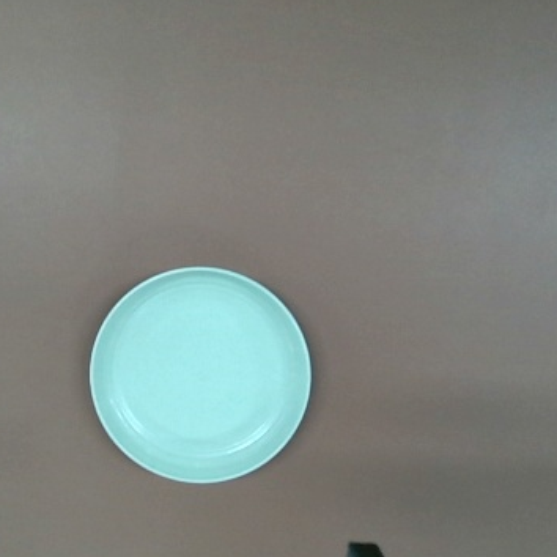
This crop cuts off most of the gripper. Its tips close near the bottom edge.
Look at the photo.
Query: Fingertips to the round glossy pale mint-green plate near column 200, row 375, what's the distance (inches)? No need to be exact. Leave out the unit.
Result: 16
